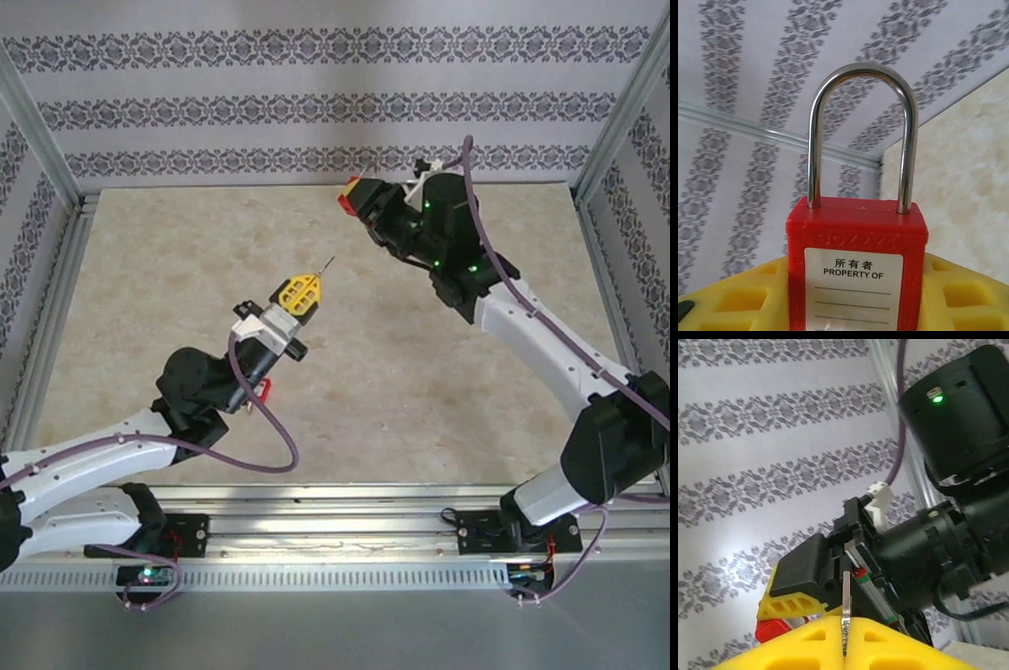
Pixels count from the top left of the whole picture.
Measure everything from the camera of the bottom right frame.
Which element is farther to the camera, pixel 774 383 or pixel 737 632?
pixel 774 383

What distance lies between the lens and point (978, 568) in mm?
214

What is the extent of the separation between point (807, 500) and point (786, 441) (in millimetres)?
122

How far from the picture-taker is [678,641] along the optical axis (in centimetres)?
56.5

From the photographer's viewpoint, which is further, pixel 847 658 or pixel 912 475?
pixel 912 475

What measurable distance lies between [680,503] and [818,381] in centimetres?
38.2

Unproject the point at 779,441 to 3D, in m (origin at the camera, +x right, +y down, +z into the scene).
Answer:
(-0.124, -0.121, 0.713)

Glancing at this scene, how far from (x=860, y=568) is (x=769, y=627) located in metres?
0.082

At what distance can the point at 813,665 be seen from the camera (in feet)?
0.237

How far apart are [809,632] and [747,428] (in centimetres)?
64.5

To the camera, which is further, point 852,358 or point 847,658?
point 852,358

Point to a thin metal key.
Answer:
(845, 611)

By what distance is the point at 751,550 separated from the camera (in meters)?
0.652

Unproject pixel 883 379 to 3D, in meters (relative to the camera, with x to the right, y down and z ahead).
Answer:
(0.094, -0.294, 0.870)

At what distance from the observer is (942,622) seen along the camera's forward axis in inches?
34.55

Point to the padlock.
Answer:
(767, 630)

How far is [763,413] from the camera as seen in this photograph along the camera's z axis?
70.3cm

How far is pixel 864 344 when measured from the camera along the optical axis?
0.870 meters

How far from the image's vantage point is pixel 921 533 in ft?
0.726
